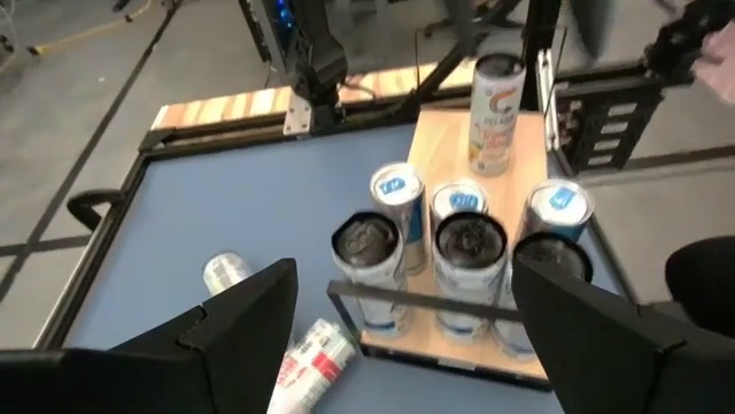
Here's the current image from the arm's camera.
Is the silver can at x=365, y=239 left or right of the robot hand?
left

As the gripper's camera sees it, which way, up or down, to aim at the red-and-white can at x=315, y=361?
down

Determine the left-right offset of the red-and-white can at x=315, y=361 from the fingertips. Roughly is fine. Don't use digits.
left seven centimetres

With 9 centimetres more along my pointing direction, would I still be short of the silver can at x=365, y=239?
yes

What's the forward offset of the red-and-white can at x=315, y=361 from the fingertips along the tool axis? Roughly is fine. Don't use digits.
twenty-two centimetres

